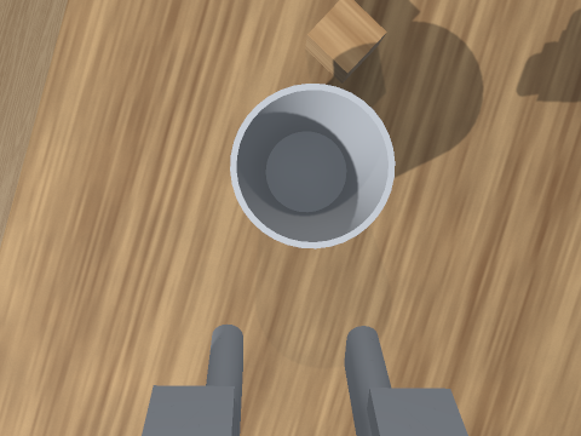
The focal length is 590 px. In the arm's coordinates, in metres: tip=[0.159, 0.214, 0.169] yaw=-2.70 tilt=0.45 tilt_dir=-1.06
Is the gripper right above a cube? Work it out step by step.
Cube: at (344, 39)
Where the gripper would land: (288, 267)
Gap right in the image ≈ 0.028 m
Gap up in the image ≈ 0.127 m
Image right, in the arm's axes = (cos(yaw), sin(yaw)) = (cos(-2.70), sin(-2.70)) = (-0.904, -0.427)
Image up, in the arm's axes = (-sin(yaw), cos(yaw)) = (0.427, -0.904)
Move = gap right × image right + gap up × image up = 0.028 × (-0.904, -0.427) + 0.127 × (0.427, -0.904) = (0.029, -0.127) m
Target = tip + move = (0.159, 0.214) + (0.029, -0.127) = (0.188, 0.087) m
Length of the move = √(0.029² + (-0.127)²) = 0.130 m
Lined up (within 0.02 m)? 0.130 ≥ 0.02, so no
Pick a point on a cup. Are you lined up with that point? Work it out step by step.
Cup: at (312, 166)
Where the gripper would land: (288, 267)
Gap right in the image ≈ 0.014 m
Gap up in the image ≈ 0.060 m
Image right, in the arm's axes = (cos(yaw), sin(yaw)) = (cos(-2.70), sin(-2.70)) = (-0.904, -0.427)
Image up, in the arm's axes = (-sin(yaw), cos(yaw)) = (0.427, -0.904)
Move = gap right × image right + gap up × image up = 0.014 × (-0.904, -0.427) + 0.060 × (0.427, -0.904) = (0.013, -0.060) m
Target = tip + move = (0.159, 0.214) + (0.013, -0.060) = (0.172, 0.154) m
Length of the move = √(0.013² + (-0.060)²) = 0.061 m
Lined up (within 0.02 m)? 0.061 ≥ 0.02, so no
